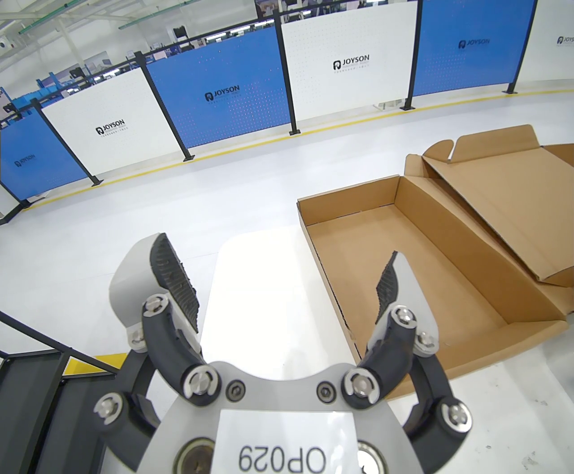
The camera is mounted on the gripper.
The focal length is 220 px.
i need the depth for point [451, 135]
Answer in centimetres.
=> 188
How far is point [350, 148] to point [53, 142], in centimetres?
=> 331
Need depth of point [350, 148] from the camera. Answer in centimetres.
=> 203
